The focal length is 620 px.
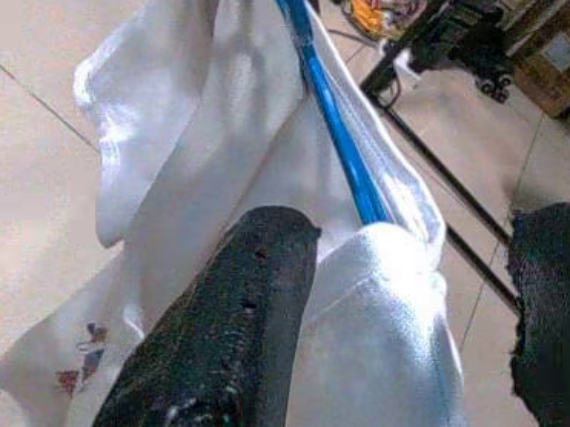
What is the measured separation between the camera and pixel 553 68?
1703 millimetres

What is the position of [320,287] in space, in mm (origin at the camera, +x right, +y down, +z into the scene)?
(7, 13, 113)

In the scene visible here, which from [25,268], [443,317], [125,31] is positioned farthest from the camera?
[25,268]

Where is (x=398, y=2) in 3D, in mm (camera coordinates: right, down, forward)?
(283, -525, 1482)

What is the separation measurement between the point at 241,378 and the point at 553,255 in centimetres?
4.4

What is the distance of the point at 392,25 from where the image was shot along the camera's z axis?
4.988 ft

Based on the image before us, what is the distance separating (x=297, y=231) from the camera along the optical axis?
0.299 feet

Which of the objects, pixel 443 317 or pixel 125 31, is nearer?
pixel 443 317

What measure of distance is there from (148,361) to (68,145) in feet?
3.33

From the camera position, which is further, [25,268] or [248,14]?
[25,268]

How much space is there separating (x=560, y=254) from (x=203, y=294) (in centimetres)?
4.5

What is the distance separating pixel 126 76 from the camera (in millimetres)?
336

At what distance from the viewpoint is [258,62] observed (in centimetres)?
22.0

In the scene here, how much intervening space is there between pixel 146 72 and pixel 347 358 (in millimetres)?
257

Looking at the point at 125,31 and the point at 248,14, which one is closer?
the point at 248,14

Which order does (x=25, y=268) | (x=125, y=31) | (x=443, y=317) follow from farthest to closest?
1. (x=25, y=268)
2. (x=125, y=31)
3. (x=443, y=317)

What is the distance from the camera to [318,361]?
116 mm

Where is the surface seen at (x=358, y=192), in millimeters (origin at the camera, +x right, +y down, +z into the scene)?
(18, -5, 148)

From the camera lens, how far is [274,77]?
0.21 metres

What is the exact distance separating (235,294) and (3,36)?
1.15 metres

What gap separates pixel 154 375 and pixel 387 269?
50mm

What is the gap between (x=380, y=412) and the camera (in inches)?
4.25

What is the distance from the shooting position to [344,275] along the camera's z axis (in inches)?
4.32
